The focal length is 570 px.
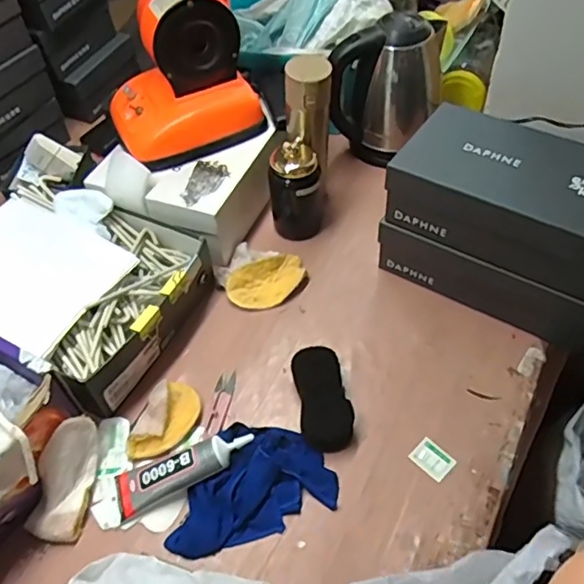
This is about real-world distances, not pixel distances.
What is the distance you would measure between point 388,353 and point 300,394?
0.436ft

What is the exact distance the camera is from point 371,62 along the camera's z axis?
871mm

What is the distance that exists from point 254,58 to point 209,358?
50.9cm

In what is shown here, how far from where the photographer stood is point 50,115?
102.5cm

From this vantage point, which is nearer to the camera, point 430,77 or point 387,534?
point 387,534

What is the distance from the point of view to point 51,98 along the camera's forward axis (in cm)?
101.6

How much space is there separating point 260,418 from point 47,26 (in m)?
0.758

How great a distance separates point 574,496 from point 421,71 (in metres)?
0.647

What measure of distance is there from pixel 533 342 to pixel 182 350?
46.9cm

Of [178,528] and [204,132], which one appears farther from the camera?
[204,132]

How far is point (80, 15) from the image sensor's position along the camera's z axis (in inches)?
40.32

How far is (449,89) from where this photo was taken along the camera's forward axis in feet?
3.227

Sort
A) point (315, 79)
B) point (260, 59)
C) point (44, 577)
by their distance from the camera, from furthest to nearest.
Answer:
point (260, 59) > point (315, 79) > point (44, 577)

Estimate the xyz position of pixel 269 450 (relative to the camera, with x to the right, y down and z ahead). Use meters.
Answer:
(-0.026, 0.183, 0.653)

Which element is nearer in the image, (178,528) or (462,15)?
(178,528)

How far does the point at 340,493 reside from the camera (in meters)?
0.643

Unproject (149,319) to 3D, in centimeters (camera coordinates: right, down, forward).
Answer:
(-17.5, 3.4, 69.5)

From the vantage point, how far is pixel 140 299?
2.499ft

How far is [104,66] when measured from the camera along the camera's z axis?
109.4 centimetres

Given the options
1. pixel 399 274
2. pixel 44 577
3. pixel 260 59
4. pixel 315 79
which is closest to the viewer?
pixel 44 577

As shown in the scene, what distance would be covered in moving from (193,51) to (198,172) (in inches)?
6.49

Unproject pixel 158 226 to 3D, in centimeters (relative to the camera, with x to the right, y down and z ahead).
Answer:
(-19.3, -9.4, 82.0)

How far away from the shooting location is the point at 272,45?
3.203ft
